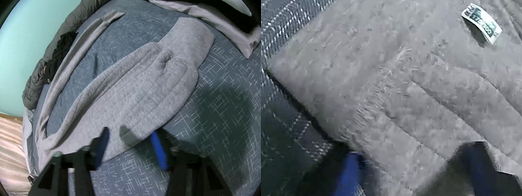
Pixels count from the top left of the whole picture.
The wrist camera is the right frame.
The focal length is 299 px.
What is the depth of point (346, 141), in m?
0.11
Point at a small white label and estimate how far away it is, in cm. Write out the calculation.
Pixel: (482, 24)
Edge pixels: (467, 7), (497, 36)
Apparent size = sqrt((497 - 467)^2 + (36 - 7)^2) = 42 px
Actual size ≈ 2.4 cm
Distance from the camera = focal length * actual size / apparent size = 299 * 2.4 / 42 = 17.1 cm
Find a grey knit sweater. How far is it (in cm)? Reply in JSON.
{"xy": [460, 76], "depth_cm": 13.8}
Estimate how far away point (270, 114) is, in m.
0.10
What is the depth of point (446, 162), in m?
0.13
